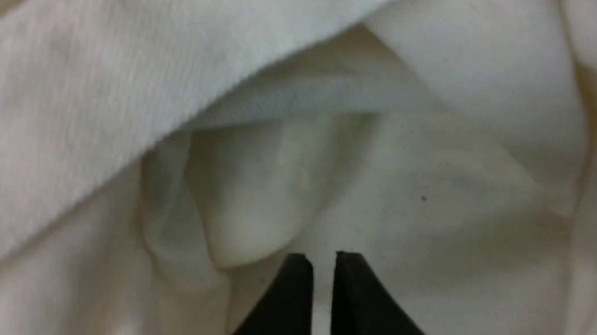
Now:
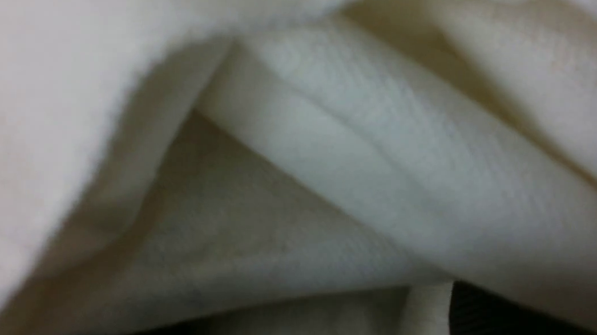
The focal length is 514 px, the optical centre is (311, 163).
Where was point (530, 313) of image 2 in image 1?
on the gripper
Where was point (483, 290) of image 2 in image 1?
on the gripper
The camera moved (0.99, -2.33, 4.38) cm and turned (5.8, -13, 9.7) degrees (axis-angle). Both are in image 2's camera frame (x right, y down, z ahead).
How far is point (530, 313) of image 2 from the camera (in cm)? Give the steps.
Same point in image 1: it moves with the camera, so can't triangulate
Estimated depth: about 8.7 cm
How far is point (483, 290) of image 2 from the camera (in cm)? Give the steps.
Same point in image 1: it moves with the camera, so can't triangulate
Estimated depth: about 9.6 cm
